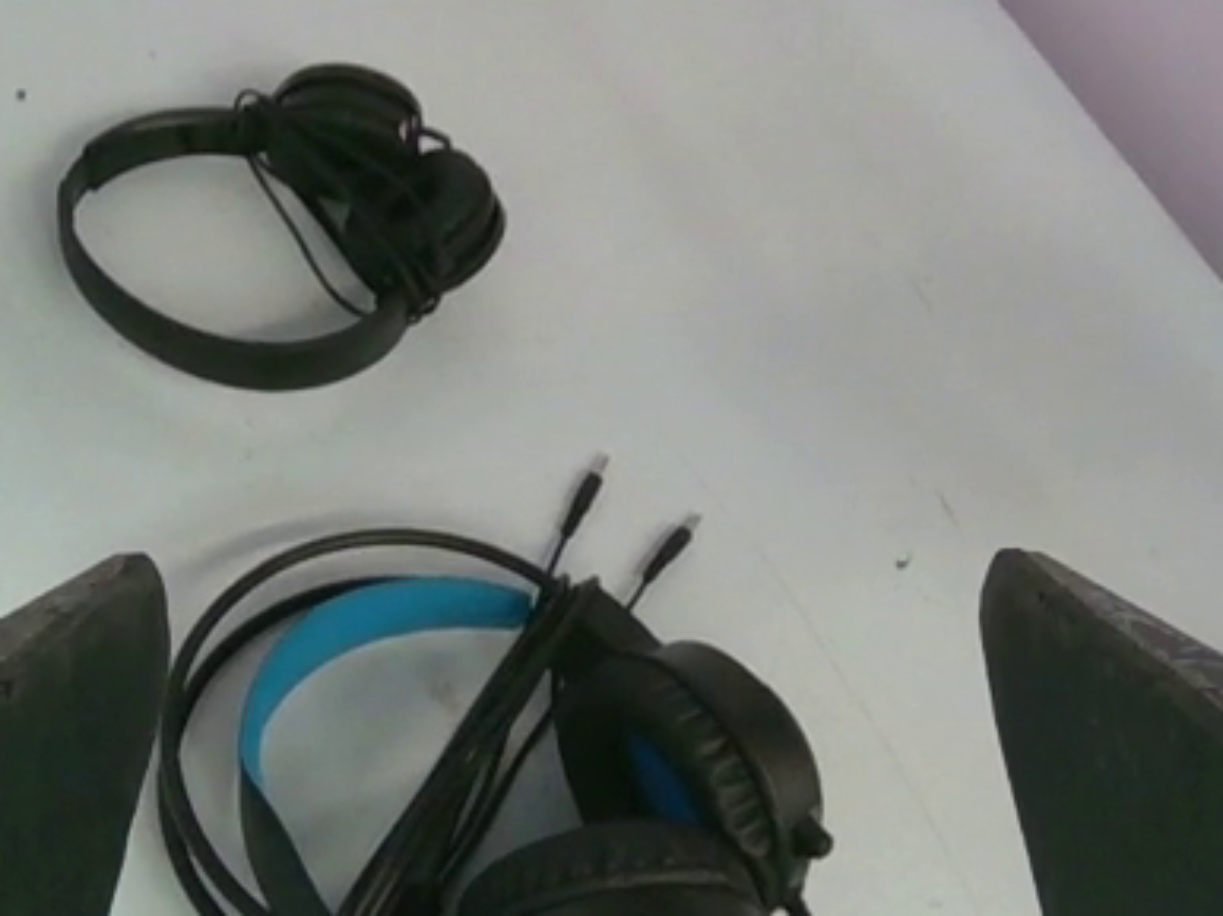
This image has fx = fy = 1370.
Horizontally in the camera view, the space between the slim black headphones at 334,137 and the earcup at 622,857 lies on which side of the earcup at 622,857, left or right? Left.
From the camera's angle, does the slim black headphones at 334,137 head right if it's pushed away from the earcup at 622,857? No.
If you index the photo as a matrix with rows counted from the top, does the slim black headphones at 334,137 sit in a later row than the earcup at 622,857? No.
